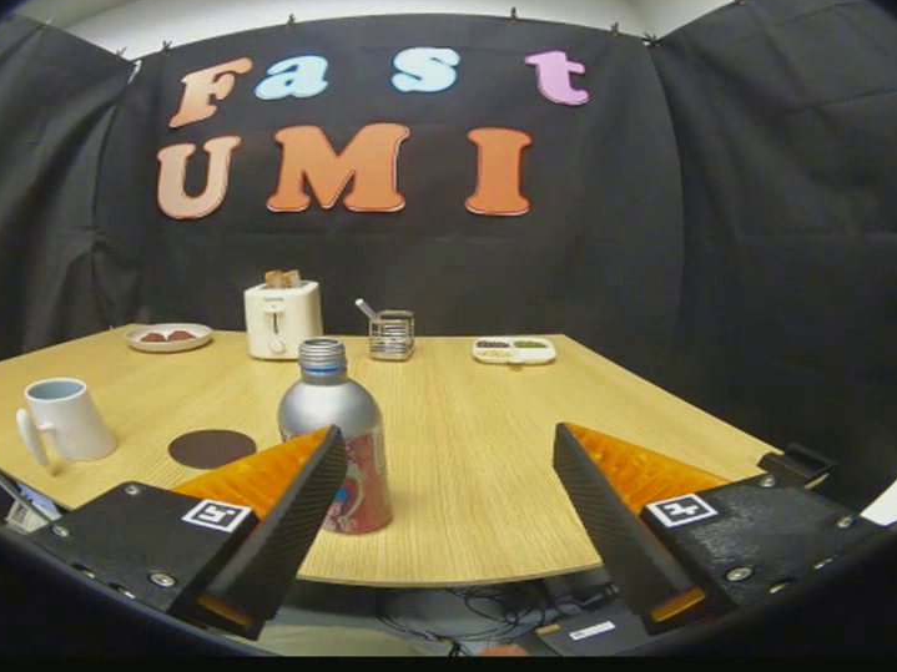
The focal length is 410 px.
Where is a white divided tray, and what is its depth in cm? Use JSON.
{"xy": [513, 350], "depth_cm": 74.9}
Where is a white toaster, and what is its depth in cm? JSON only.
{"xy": [283, 316], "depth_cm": 69.8}
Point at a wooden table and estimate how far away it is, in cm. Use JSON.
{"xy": [499, 474], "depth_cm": 34.0}
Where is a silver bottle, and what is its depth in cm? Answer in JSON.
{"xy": [328, 400], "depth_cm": 20.2}
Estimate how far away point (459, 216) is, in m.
0.99
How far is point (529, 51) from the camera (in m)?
0.95
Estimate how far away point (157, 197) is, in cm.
96.4
